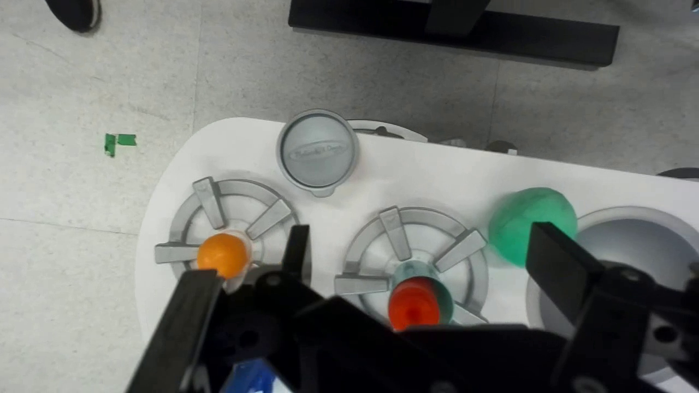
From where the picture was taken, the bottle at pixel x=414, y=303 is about 11 in away.
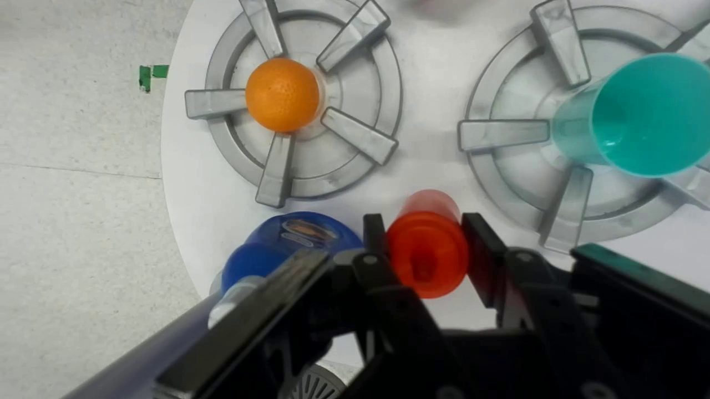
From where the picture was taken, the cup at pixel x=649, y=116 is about 7 in away.
